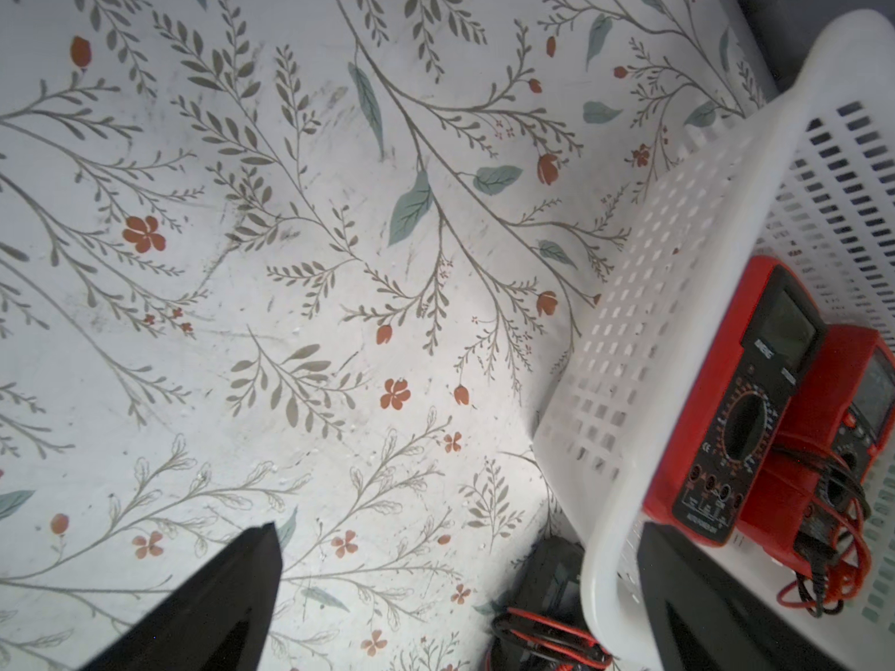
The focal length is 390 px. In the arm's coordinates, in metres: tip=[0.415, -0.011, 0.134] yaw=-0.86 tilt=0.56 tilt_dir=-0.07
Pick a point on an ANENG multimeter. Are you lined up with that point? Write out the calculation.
ANENG multimeter: pixel (769, 336)
Where the gripper would land: (364, 412)
Error right in the image ≈ 0.267 m
Error up in the image ≈ 0.029 m
Image right, in the arm's axes = (cos(yaw), sin(yaw)) = (cos(-0.86), sin(-0.86)) = (0.652, -0.758)
Image up, in the arm's axes = (-sin(yaw), cos(yaw)) = (0.758, 0.652)
Move = error right × image right + error up × image up = 0.267 × (0.652, -0.758) + 0.029 × (0.758, 0.652) = (0.196, -0.183) m
Target = tip + move = (0.415, -0.011) + (0.196, -0.183) = (0.611, -0.194) m
Distance to move = √(0.196² + (-0.183)²) = 0.268 m
Lined up (within 0.02 m)? 0.268 ≥ 0.02, so no
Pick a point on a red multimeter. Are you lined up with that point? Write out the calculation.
Red multimeter: pixel (841, 412)
Where the gripper would land: (364, 412)
Error right in the image ≈ 0.326 m
Error up in the image ≈ -0.023 m
Image right, in the arm's axes = (cos(yaw), sin(yaw)) = (cos(-0.86), sin(-0.86)) = (0.652, -0.758)
Image up, in the arm's axes = (-sin(yaw), cos(yaw)) = (0.758, 0.652)
Move = error right × image right + error up × image up = 0.326 × (0.652, -0.758) + (-0.023) × (0.758, 0.652) = (0.195, -0.262) m
Target = tip + move = (0.415, -0.011) + (0.195, -0.262) = (0.610, -0.273) m
Distance to move = √(0.195² + (-0.262)²) = 0.327 m
Lined up (within 0.02 m)? 0.327 ≥ 0.02, so no
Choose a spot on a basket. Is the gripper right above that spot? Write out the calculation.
Basket: pixel (838, 178)
Where the gripper would land: (364, 412)
Error right in the image ≈ 0.248 m
Error up in the image ≈ 0.116 m
Image right, in the arm's axes = (cos(yaw), sin(yaw)) = (cos(-0.86), sin(-0.86)) = (0.652, -0.758)
Image up, in the arm's axes = (-sin(yaw), cos(yaw)) = (0.758, 0.652)
Move = error right × image right + error up × image up = 0.248 × (0.652, -0.758) + 0.116 × (0.758, 0.652) = (0.250, -0.112) m
Target = tip + move = (0.415, -0.011) + (0.250, -0.112) = (0.665, -0.123) m
Distance to move = √(0.250² + (-0.112)²) = 0.274 m
Lined up (within 0.02 m)? 0.274 ≥ 0.02, so no
